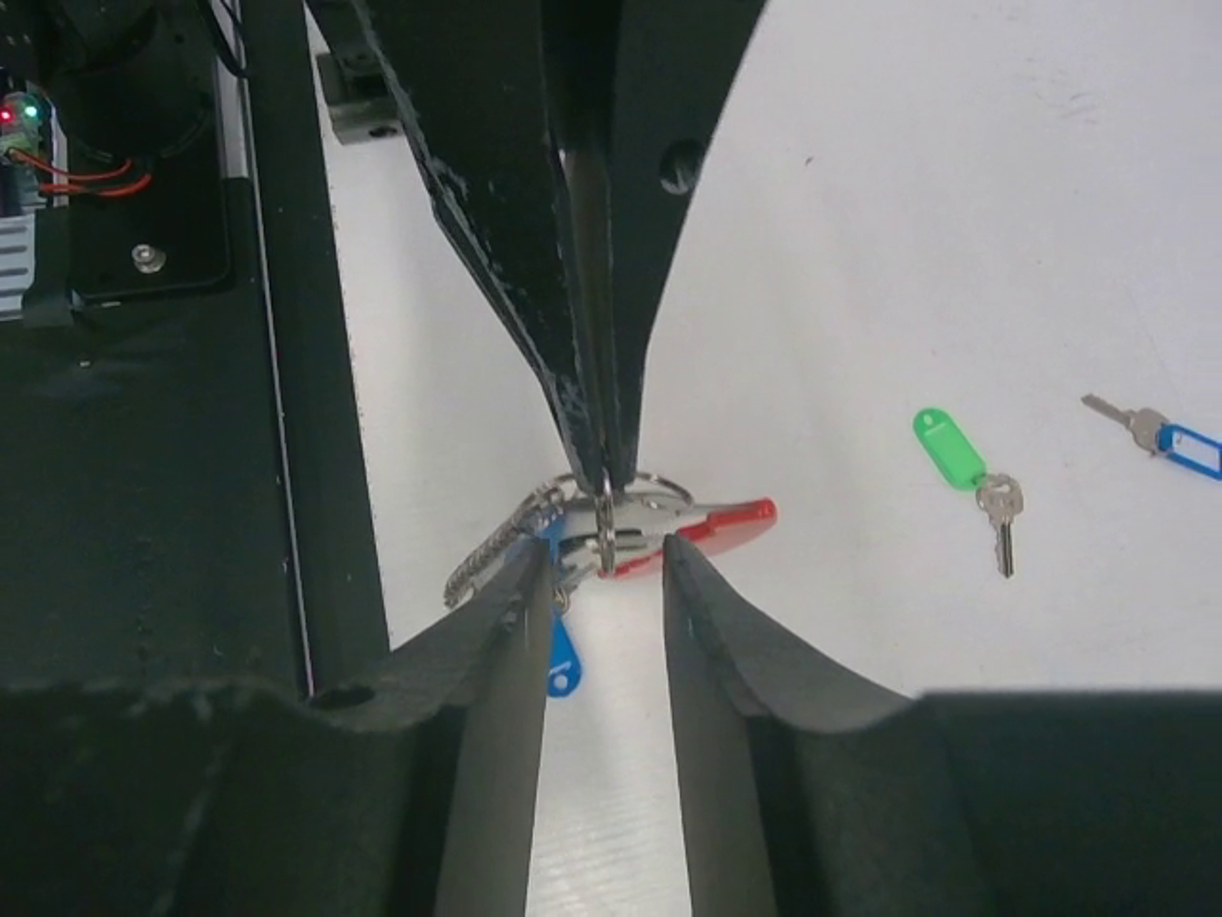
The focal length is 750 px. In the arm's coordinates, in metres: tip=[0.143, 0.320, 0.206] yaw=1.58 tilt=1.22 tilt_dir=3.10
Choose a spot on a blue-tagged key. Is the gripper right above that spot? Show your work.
Blue-tagged key: pixel (566, 663)
Spot straight below the gripper: (549, 649)
Offset right in the image ≈ 0.007 m
Offset up in the image ≈ -0.006 m
Image right, in the arm's axes = (cos(yaw), sin(yaw)) = (cos(1.58), sin(1.58)) = (-0.009, 1.000)
Image up, in the arm's axes = (-sin(yaw), cos(yaw)) = (-1.000, -0.009)
Move = offset right · image right + offset up · image up = 0.007 · (-0.009, 1.000) + (-0.006) · (-1.000, -0.009) = (0.006, 0.007) m
Goal = tip + move = (0.143, 0.320) + (0.006, 0.007) = (0.149, 0.327) m
Length of the move = √(0.006² + 0.007²) = 0.009 m
Lined up (within 0.02 m)? 0.009 < 0.02, so yes
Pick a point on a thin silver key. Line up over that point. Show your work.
Thin silver key: pixel (999, 495)
Spot straight below the gripper: (549, 649)
Offset right in the image ≈ 0.230 m
Offset up in the image ≈ 0.080 m
Image right, in the arm's axes = (cos(yaw), sin(yaw)) = (cos(1.58), sin(1.58)) = (-0.009, 1.000)
Image up, in the arm's axes = (-sin(yaw), cos(yaw)) = (-1.000, -0.009)
Move = offset right · image right + offset up · image up = 0.230 · (-0.009, 1.000) + 0.080 · (-1.000, -0.009) = (-0.082, 0.229) m
Goal = tip + move = (0.143, 0.320) + (-0.082, 0.229) = (0.061, 0.549) m
Length of the move = √((-0.082)² + 0.229²) = 0.243 m
Lined up already (within 0.02 m)? 0.243 ≥ 0.02, so no
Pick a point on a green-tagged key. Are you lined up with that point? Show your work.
Green-tagged key: pixel (940, 434)
Spot straight below the gripper: (549, 649)
Offset right in the image ≈ 0.200 m
Offset up in the image ≈ 0.111 m
Image right, in the arm's axes = (cos(yaw), sin(yaw)) = (cos(1.58), sin(1.58)) = (-0.009, 1.000)
Image up, in the arm's axes = (-sin(yaw), cos(yaw)) = (-1.000, -0.009)
Move = offset right · image right + offset up · image up = 0.200 · (-0.009, 1.000) + 0.111 · (-1.000, -0.009) = (-0.113, 0.199) m
Goal = tip + move = (0.143, 0.320) + (-0.113, 0.199) = (0.030, 0.519) m
Length of the move = √((-0.113)² + 0.199²) = 0.229 m
Lined up (within 0.02 m)? 0.229 ≥ 0.02, so no
